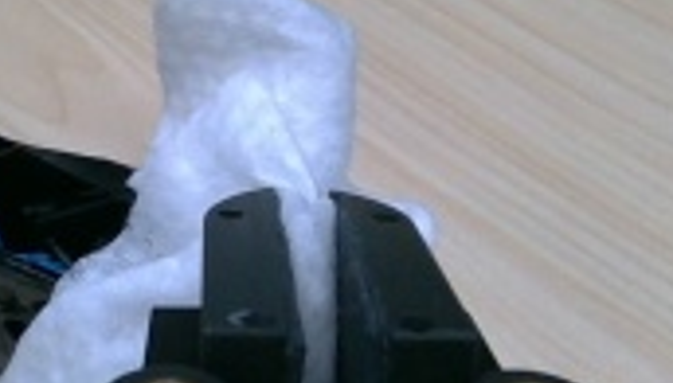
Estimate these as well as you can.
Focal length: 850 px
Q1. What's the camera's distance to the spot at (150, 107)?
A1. 23.0cm.

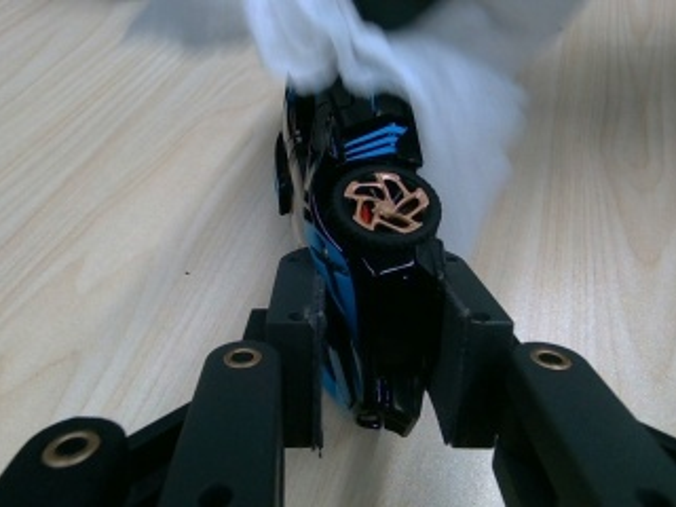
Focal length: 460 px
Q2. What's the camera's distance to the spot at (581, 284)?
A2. 15.7cm.

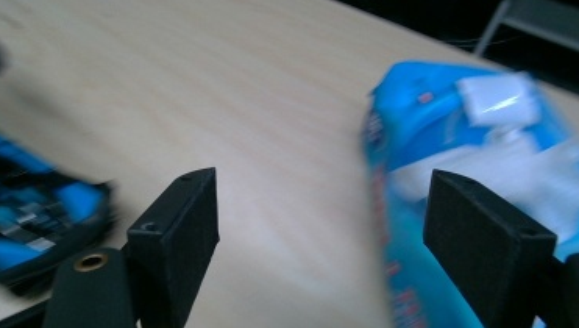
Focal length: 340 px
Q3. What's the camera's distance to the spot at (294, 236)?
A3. 21.6cm.

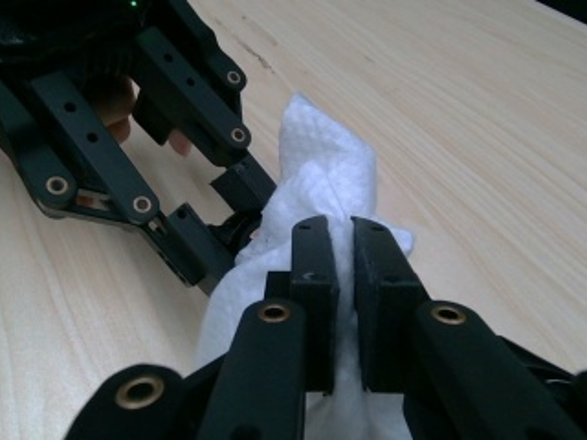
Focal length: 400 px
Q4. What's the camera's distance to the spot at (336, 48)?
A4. 33.6cm.

